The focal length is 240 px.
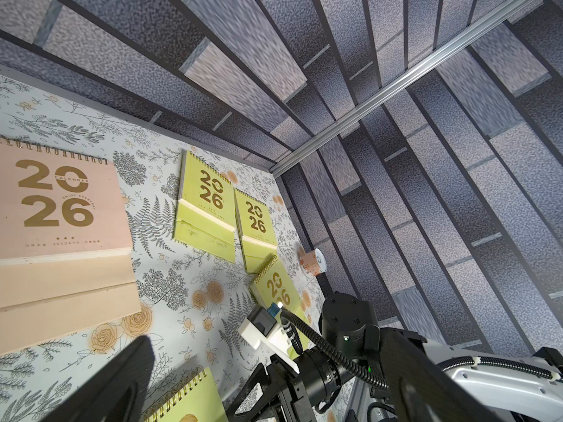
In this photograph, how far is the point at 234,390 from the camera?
37.2 centimetres

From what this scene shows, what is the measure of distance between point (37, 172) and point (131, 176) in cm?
12.7

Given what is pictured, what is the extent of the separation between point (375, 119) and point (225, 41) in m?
0.607

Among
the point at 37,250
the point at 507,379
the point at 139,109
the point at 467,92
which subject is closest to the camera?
the point at 37,250

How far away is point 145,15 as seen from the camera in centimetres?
34.0

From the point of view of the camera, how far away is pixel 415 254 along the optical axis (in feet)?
2.577

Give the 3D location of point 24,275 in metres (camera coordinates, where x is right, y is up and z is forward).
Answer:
(-0.256, -0.060, 0.218)

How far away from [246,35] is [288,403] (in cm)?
55.7

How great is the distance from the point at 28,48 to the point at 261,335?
19.17 inches

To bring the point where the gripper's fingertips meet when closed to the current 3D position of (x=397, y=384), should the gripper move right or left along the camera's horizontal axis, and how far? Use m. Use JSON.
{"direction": "right", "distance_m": 0.048}

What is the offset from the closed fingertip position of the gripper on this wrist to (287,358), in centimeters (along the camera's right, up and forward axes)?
(1.4, -13.0, 21.5)

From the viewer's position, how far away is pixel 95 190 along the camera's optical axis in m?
0.306

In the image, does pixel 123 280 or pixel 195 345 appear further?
pixel 195 345

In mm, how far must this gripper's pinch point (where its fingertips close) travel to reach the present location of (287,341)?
254

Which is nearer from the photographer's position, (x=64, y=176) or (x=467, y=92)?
(x=64, y=176)

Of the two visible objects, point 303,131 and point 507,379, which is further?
point 303,131

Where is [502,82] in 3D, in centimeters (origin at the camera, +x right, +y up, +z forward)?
(62.5, 34.3, 71.5)

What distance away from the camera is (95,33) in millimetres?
326

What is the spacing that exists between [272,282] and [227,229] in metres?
0.164

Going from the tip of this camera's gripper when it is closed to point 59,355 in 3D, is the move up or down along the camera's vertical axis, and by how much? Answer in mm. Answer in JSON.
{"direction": "down", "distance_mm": 84}

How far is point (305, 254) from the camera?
79.3cm

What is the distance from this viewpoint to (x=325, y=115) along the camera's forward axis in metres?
0.828

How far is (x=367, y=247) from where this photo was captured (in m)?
0.847

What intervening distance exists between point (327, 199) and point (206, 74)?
59.4 centimetres

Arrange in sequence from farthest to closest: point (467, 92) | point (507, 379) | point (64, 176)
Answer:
point (467, 92) > point (507, 379) > point (64, 176)

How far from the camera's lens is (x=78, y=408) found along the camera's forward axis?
0.057 m

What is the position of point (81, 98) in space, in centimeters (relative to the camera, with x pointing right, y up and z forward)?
(-33.3, 17.5, 37.0)
